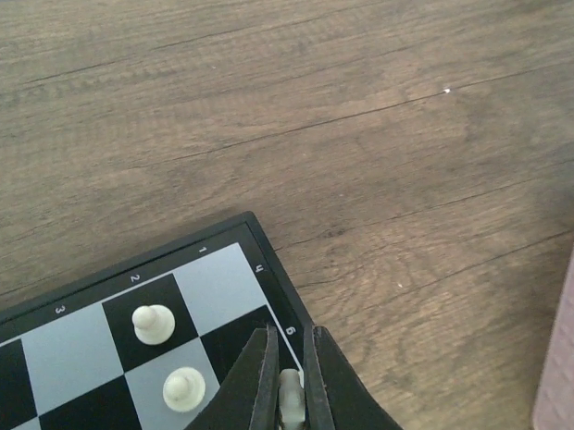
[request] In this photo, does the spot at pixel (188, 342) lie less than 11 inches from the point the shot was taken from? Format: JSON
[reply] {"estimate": true}
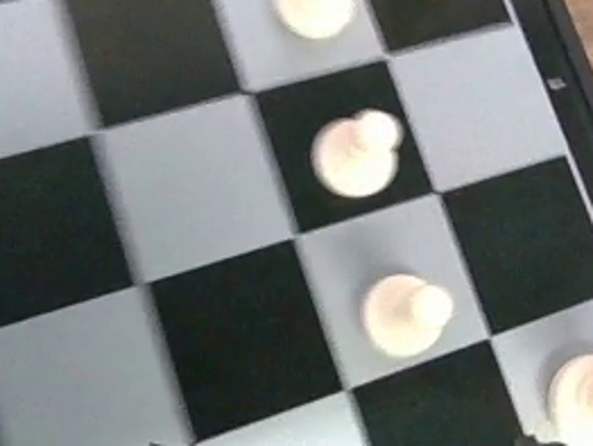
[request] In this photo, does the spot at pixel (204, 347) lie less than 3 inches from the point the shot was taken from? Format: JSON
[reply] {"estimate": false}
